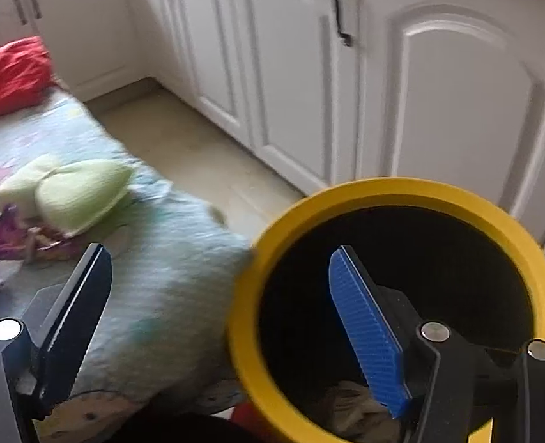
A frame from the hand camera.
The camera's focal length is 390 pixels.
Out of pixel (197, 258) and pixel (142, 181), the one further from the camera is pixel (142, 181).
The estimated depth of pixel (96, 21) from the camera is 1316 mm.
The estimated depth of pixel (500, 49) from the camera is 393 mm.
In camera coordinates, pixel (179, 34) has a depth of 1148 mm.
